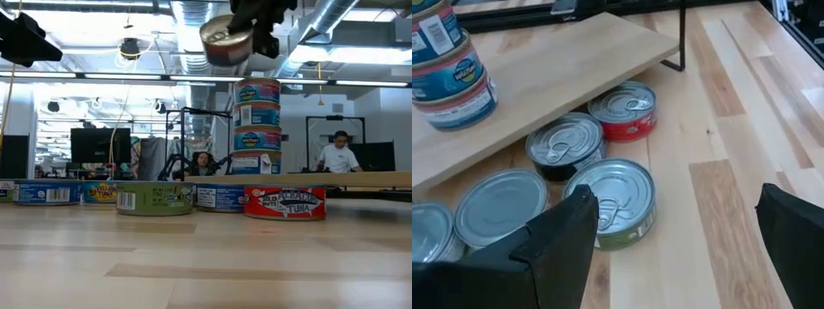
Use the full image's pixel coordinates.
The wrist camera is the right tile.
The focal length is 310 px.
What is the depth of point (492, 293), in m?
0.047
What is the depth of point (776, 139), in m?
0.365
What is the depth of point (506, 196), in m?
0.297
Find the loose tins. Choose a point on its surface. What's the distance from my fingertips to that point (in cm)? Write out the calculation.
Where the fingertips would meet: pixel (677, 202), depth ≈ 11.0 cm
Loose tins: pixel (612, 198), depth ≈ 28.7 cm
Forward = object depth - fingertip depth = 28.7 - 11.0 = 17.7 cm
Right of the fingertips ≈ -4.3 cm
Down from the fingertips ≈ 2.7 cm
Straight-line distance = √(forward² + right² + down²) = √(17.7² + (-4.3)² + 2.7²) = 18.4 cm
